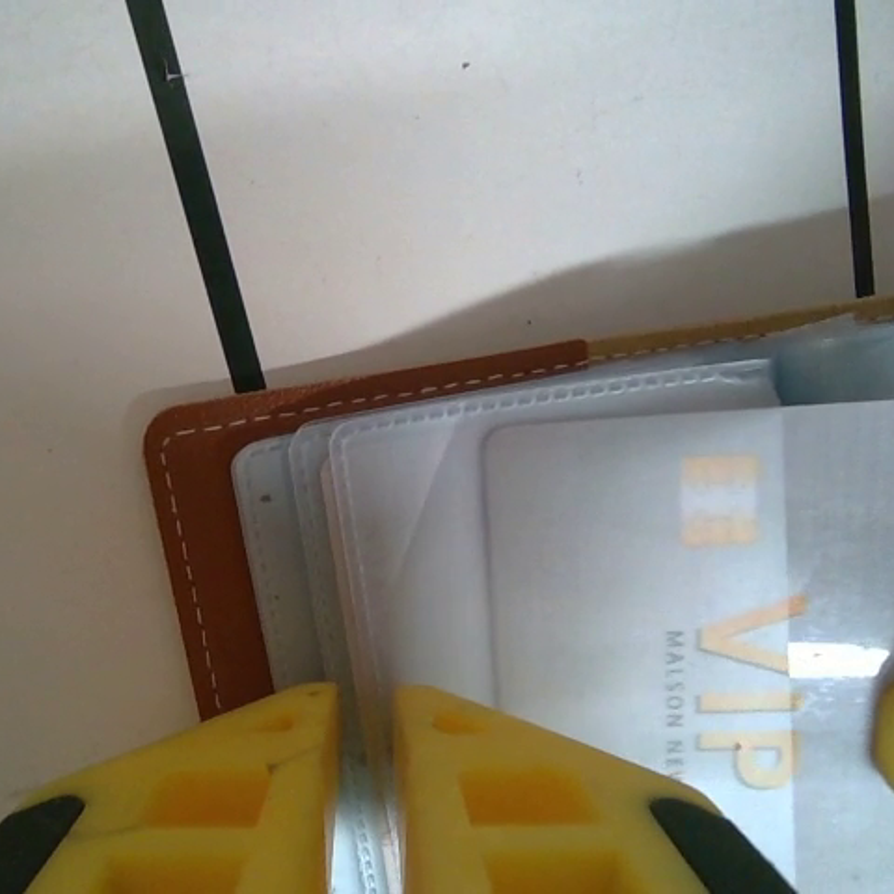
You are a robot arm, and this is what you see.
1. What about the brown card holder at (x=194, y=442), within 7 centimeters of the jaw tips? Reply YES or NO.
YES
